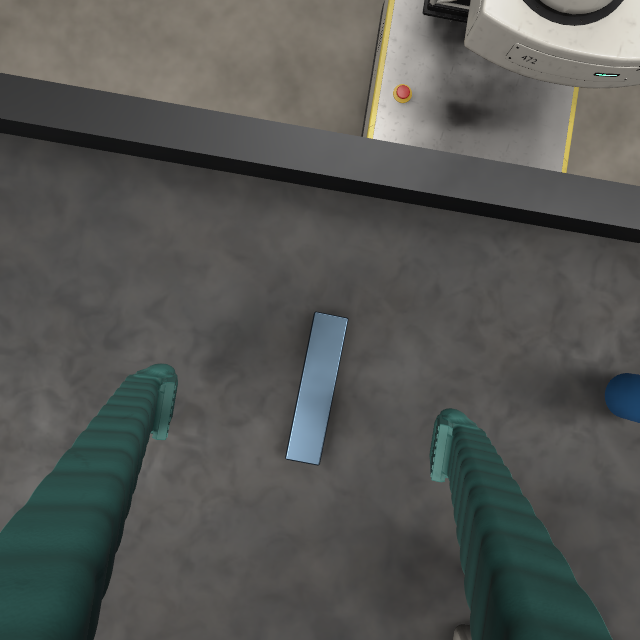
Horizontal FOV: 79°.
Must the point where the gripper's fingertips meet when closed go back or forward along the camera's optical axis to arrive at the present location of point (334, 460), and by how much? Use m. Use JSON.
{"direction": "forward", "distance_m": 0.086}

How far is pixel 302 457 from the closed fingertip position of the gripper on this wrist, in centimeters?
8.3

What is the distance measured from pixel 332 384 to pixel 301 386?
29 mm

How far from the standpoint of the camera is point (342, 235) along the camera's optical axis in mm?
384

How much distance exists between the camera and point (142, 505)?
1.223ft

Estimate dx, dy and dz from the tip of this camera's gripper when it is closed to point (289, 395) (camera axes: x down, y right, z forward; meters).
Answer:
(0.000, -0.018, 0.086)

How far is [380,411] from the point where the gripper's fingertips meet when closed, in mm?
115

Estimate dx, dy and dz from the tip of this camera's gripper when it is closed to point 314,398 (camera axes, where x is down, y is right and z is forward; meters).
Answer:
(-0.001, 0.006, 0.065)

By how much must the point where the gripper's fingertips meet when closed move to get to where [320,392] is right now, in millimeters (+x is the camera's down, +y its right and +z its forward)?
(-6, 12, 65)

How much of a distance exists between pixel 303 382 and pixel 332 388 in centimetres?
2.7

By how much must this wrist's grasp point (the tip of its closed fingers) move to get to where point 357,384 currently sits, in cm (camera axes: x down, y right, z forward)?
(-1.0, 4.8, 8.8)

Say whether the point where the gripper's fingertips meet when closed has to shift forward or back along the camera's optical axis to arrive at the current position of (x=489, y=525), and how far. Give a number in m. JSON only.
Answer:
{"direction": "back", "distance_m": 0.168}

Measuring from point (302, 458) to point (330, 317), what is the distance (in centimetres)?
13.2

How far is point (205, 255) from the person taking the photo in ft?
1.24

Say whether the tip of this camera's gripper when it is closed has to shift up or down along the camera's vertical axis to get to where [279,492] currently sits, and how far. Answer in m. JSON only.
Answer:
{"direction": "down", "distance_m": 0.094}

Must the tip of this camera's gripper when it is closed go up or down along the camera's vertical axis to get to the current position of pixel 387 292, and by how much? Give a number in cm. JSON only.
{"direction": "up", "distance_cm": 10.1}

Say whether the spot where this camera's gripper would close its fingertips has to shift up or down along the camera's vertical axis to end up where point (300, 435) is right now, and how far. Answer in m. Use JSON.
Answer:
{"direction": "down", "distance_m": 0.033}

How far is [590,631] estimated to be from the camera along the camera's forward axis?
0.268ft

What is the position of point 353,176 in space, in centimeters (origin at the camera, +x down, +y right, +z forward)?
(-13.0, 3.0, 35.0)

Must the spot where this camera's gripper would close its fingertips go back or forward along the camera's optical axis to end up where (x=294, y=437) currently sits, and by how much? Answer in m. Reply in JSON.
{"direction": "forward", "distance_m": 0.063}
